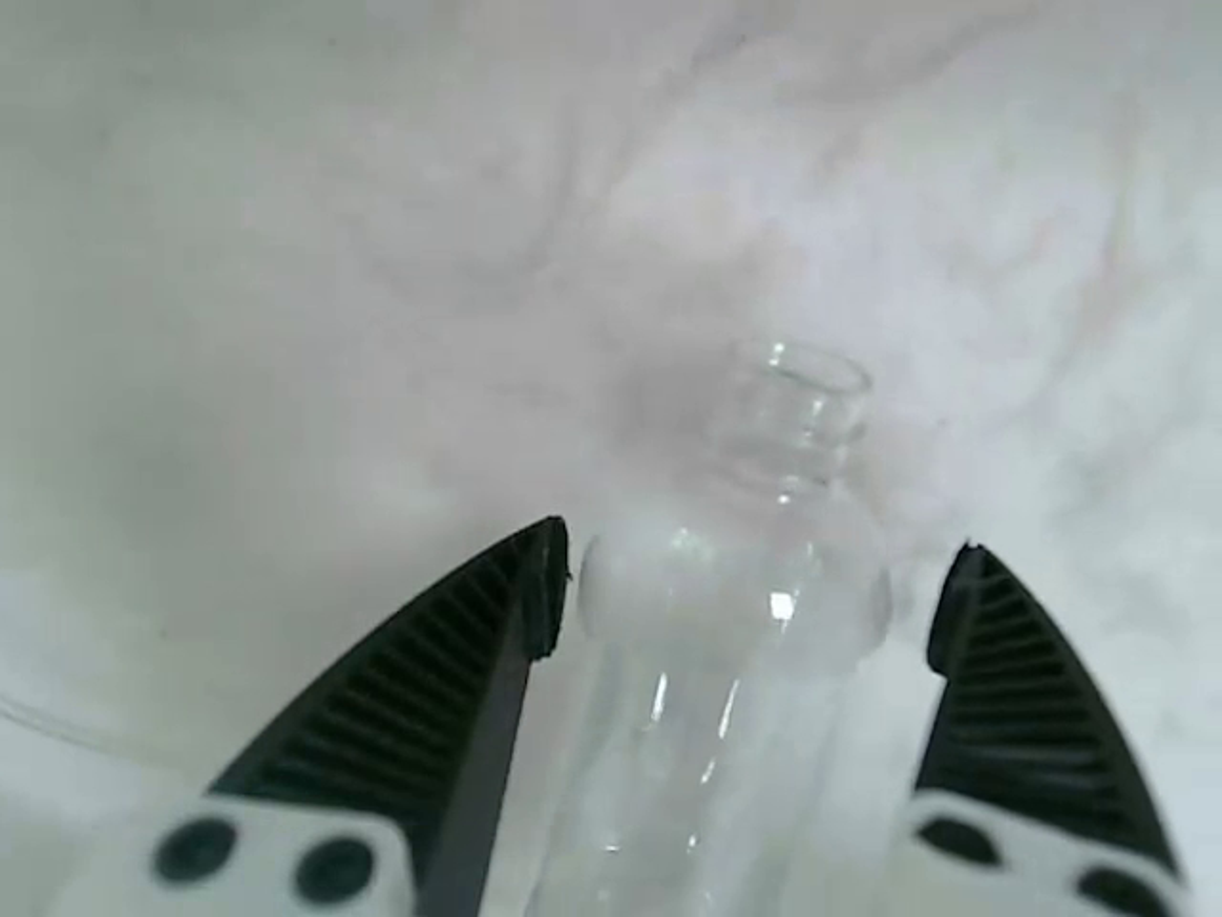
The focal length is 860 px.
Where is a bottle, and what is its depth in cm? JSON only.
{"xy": [760, 526], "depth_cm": 13.8}
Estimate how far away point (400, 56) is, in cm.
11.2
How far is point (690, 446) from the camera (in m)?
0.134
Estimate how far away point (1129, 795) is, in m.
0.083
